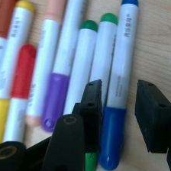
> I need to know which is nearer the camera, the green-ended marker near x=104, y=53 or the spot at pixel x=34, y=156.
The spot at pixel x=34, y=156 is in front.
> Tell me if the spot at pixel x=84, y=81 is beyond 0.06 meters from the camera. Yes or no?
Yes.
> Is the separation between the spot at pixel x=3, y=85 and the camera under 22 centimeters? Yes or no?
Yes.
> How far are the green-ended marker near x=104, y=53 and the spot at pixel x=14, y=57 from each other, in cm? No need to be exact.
Roughly 8 centimeters.
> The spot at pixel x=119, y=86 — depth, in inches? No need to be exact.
The depth is 5 inches.
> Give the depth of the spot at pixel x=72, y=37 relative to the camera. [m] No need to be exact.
Roughly 0.14 meters from the viewpoint.
